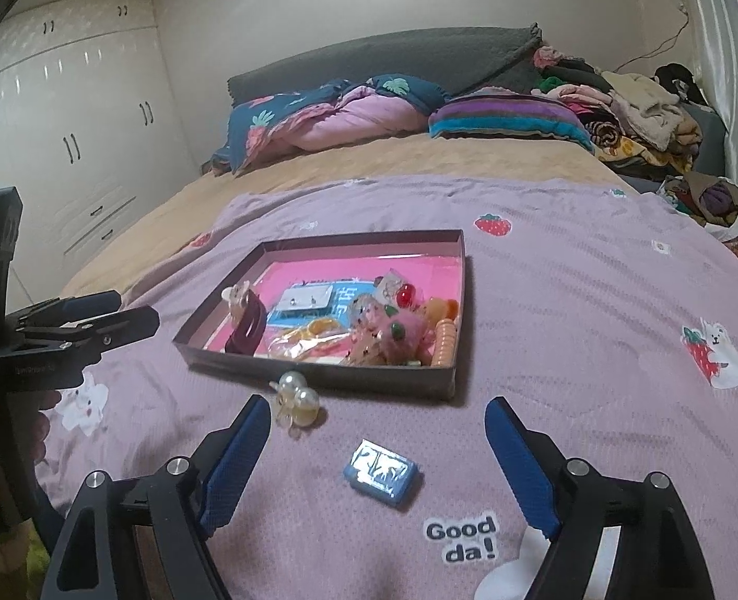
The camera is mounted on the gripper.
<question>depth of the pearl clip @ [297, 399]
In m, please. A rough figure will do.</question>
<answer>The depth is 0.24 m.</answer>
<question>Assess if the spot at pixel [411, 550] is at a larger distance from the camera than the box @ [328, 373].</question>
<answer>No</answer>
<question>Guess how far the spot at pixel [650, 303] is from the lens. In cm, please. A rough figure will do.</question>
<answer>Approximately 25 cm.</answer>
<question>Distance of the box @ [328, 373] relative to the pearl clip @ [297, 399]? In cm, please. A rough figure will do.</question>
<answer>It's about 3 cm.</answer>
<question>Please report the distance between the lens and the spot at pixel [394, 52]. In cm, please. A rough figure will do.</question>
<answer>Estimated at 156 cm.</answer>
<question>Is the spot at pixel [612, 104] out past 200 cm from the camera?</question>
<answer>No</answer>
